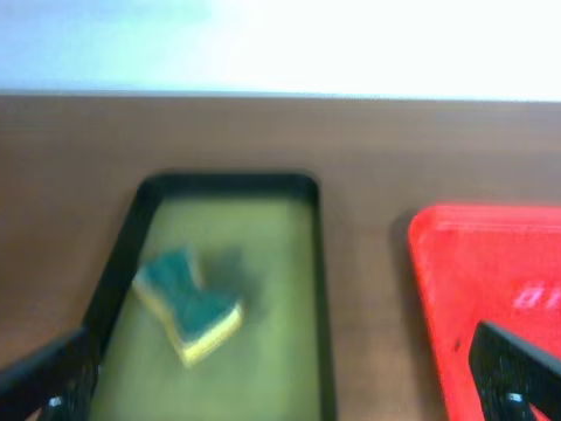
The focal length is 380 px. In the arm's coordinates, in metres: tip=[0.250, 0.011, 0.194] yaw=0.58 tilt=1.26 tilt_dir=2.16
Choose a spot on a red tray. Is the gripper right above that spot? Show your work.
Red tray: pixel (547, 270)
Going straight down, the gripper lands: below the picture
Offset right in the picture ≈ 0.245 m
Offset up in the picture ≈ 0.174 m
Picture right, in the arm's axes = (cos(yaw), sin(yaw)) = (cos(0.58), sin(0.58)) = (0.836, 0.548)
Picture up, in the arm's axes = (-sin(yaw), cos(yaw)) = (-0.548, 0.836)
Move = offset right · picture right + offset up · picture up = 0.245 · (0.836, 0.548) + 0.174 · (-0.548, 0.836) = (0.109, 0.280) m
New position = tip + move = (0.250, 0.011) + (0.109, 0.280) = (0.359, 0.291) m
Distance to move = √(0.109² + 0.280²) = 0.300 m
Lined up (within 0.02 m)? 0.300 ≥ 0.02, so no
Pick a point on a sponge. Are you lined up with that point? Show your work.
Sponge: pixel (199, 313)
Going straight down, the gripper lands: below the picture
Offset right in the picture ≈ -0.070 m
Offset up in the picture ≈ 0.110 m
Picture right, in the arm's axes = (cos(yaw), sin(yaw)) = (cos(0.58), sin(0.58)) = (0.836, 0.548)
Picture up, in the arm's axes = (-sin(yaw), cos(yaw)) = (-0.548, 0.836)
Move = offset right · picture right + offset up · picture up = -0.070 · (0.836, 0.548) + 0.110 · (-0.548, 0.836) = (-0.119, 0.054) m
New position = tip + move = (0.250, 0.011) + (-0.119, 0.054) = (0.131, 0.065) m
Distance to move = √((-0.119)² + 0.054²) = 0.131 m
Lined up (within 0.02 m)? 0.131 ≥ 0.02, so no
